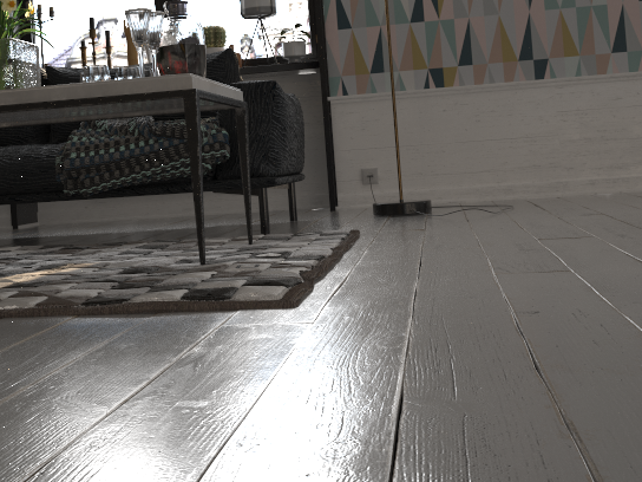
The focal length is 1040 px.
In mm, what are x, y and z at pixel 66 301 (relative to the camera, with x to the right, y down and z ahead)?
(-499, 121, 2038)

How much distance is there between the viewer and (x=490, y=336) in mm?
1533

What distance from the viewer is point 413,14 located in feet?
17.8

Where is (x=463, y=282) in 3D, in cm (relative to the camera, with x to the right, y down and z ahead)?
(28, 8, 215)

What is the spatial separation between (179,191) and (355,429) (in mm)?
2964

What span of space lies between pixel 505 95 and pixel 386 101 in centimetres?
60

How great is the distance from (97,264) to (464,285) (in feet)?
3.81

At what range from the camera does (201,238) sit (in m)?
2.64

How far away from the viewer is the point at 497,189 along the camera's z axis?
17.9ft

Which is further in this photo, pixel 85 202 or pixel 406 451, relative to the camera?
pixel 85 202

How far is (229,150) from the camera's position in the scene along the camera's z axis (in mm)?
3881

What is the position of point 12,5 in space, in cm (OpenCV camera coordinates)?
(-91, -69, 297)

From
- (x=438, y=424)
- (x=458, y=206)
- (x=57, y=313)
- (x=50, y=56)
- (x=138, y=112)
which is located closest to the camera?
(x=438, y=424)

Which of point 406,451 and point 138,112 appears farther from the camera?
point 138,112

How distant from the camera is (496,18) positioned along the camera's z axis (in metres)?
5.39

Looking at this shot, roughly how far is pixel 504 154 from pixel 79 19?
34.0 metres

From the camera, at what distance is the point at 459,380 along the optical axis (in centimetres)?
125

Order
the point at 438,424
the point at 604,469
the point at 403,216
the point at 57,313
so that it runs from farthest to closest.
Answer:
the point at 403,216 > the point at 57,313 > the point at 438,424 > the point at 604,469

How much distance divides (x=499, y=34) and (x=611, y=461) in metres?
4.69

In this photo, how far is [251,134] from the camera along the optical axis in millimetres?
3903

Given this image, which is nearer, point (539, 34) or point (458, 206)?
point (458, 206)

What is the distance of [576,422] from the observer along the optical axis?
1.05 meters

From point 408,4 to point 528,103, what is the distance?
0.79m
